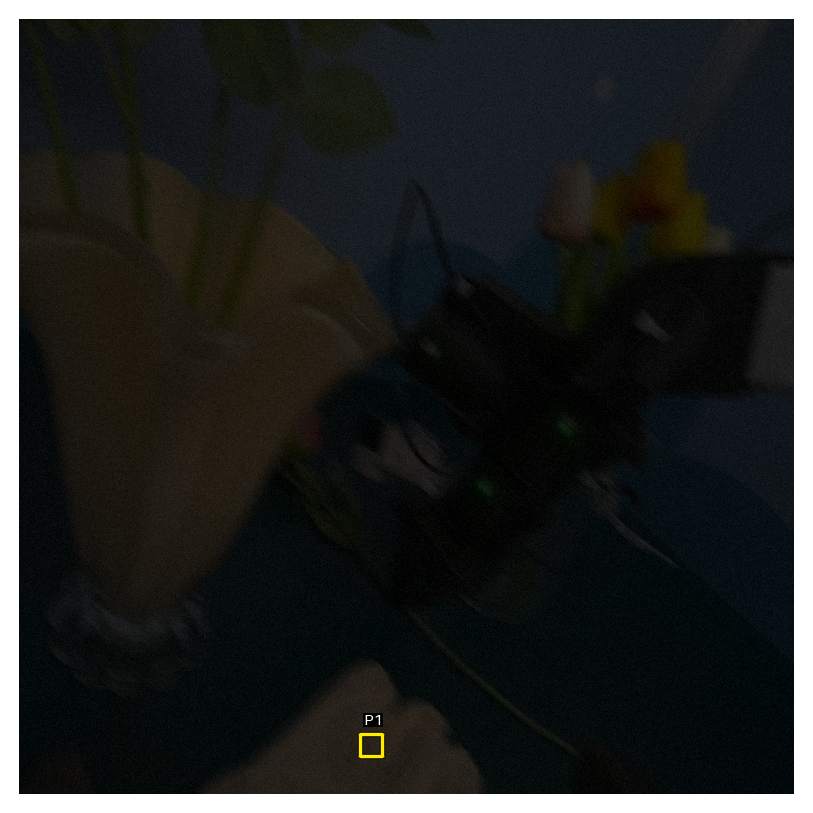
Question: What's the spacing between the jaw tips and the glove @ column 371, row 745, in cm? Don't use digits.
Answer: Twenty-two centimetres

